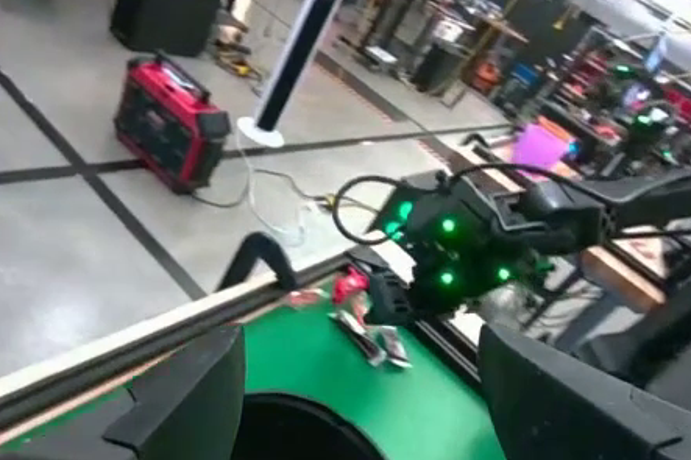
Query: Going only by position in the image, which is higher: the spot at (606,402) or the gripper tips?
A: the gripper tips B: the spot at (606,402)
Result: A
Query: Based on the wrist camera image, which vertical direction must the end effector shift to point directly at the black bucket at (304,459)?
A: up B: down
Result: B
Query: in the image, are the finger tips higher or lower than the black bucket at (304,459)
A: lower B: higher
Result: B
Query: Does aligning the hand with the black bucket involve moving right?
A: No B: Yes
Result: A
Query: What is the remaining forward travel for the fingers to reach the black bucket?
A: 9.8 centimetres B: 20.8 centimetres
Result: B
